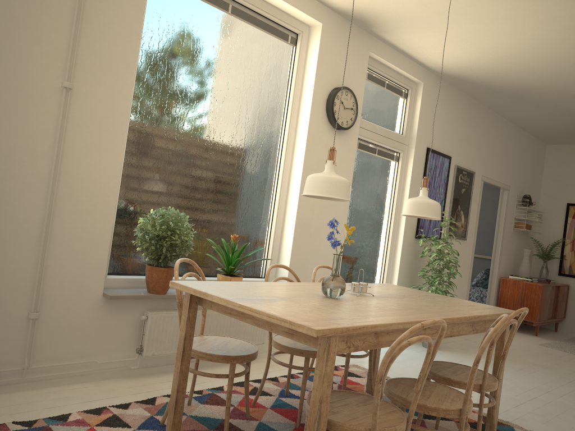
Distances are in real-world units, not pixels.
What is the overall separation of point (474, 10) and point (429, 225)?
2.44m

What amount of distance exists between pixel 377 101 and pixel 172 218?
263cm

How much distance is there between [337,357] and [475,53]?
3069 mm

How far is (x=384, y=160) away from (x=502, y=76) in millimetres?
1532

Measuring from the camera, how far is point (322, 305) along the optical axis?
6.97 feet

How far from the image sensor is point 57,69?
2.67 m

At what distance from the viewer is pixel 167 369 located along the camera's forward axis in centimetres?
331

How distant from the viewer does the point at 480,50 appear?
4.59m

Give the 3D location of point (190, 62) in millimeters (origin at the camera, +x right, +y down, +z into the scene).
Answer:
(-674, -1034, 3446)

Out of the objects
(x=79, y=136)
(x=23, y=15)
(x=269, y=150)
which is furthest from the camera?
(x=269, y=150)

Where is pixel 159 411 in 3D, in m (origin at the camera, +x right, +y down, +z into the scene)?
(-0.68, 1.05, 2.63)

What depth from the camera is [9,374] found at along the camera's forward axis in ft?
8.62

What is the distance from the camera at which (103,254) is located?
293 cm

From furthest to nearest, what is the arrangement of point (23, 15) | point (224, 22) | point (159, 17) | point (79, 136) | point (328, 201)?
1. point (328, 201)
2. point (224, 22)
3. point (159, 17)
4. point (79, 136)
5. point (23, 15)

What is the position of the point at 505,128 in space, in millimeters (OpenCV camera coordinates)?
(3008, -1146, 6865)

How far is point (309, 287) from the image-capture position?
2.70m

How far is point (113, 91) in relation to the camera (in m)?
2.89

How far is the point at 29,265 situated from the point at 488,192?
7.75 meters

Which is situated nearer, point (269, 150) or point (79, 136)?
point (79, 136)

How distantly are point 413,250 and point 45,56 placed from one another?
4.02 meters

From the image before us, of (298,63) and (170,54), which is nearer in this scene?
(170,54)

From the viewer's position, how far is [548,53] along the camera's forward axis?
444 centimetres

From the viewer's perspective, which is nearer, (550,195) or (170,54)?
(170,54)
